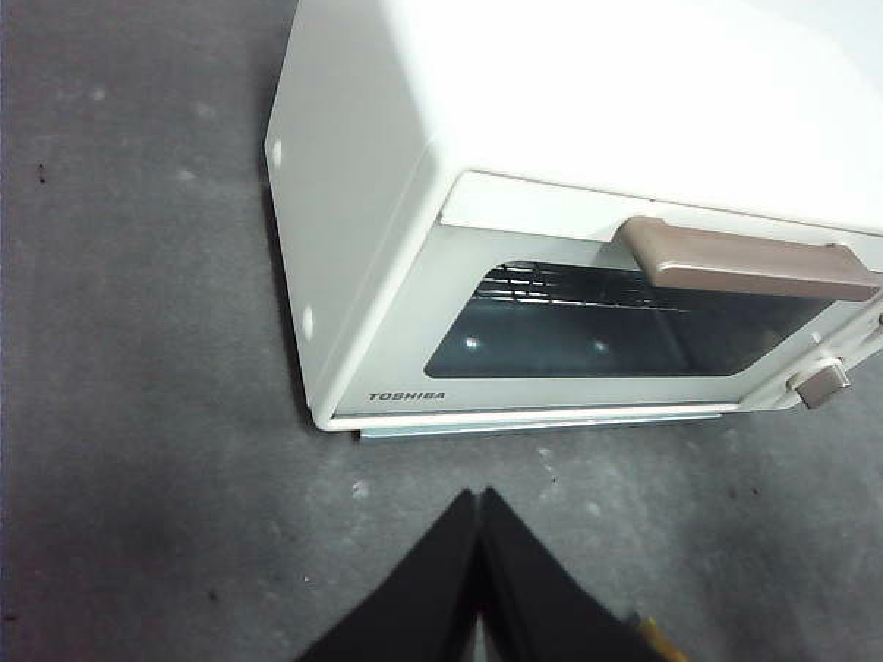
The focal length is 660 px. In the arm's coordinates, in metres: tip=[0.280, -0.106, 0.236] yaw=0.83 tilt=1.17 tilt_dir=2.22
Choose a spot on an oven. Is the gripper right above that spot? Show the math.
Oven: at (441, 113)
Spot straight below the gripper: below the image
Offset right in the image ~ -0.015 m
Offset up in the image ~ 0.134 m
Image right, in the arm's axes = (cos(yaw), sin(yaw)) = (cos(0.83), sin(0.83)) = (0.675, 0.738)
Image up, in the arm's axes = (-sin(yaw), cos(yaw)) = (-0.738, 0.675)
Move = offset right * image right + offset up * image up = -0.015 * (0.675, 0.738) + 0.134 * (-0.738, 0.675) = (-0.109, 0.079) m
New position = tip + move = (0.280, -0.106) + (-0.109, 0.079) = (0.171, -0.027) m
Length of the move = sqrt((-0.109)**2 + 0.079**2) = 0.135 m
Lined up (within 0.02 m)? 0.135 >= 0.02, so no
